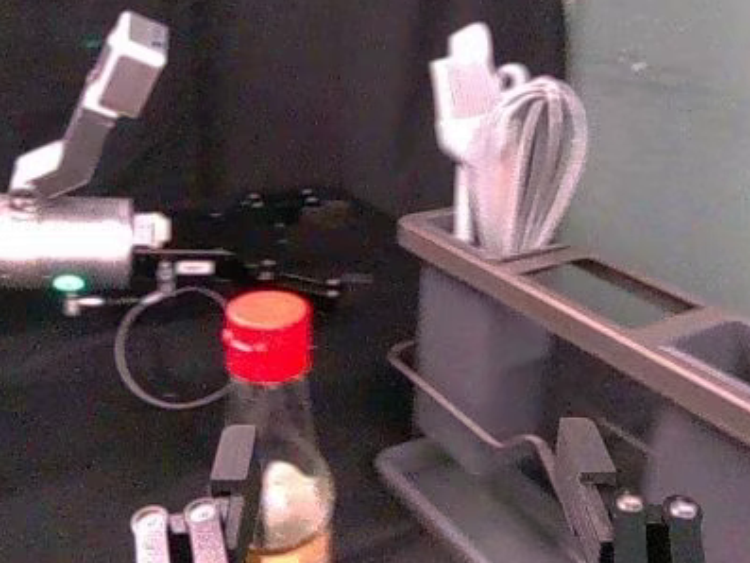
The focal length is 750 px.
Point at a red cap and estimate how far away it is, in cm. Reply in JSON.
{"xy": [269, 325], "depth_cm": 25.1}
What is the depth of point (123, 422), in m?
0.479
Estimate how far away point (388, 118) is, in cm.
101.0
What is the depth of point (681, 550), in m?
0.121
